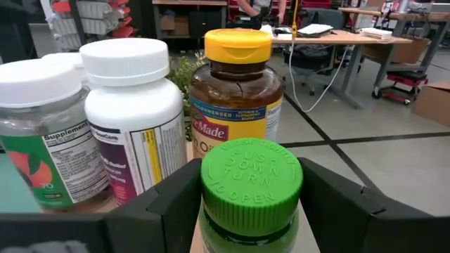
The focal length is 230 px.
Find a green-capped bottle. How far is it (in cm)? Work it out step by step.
Location: (251, 190)
Edge pixels: (202, 195), (299, 195)
Apparent span = 299 - 202 = 97 px
Physical span ≈ 3.8 cm
Distance from the camera = focal length * physical span / apparent span = 230 * 3.8 / 97 = 9.0 cm
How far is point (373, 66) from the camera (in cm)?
390.7
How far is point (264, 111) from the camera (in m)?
0.152
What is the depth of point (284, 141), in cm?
204.2
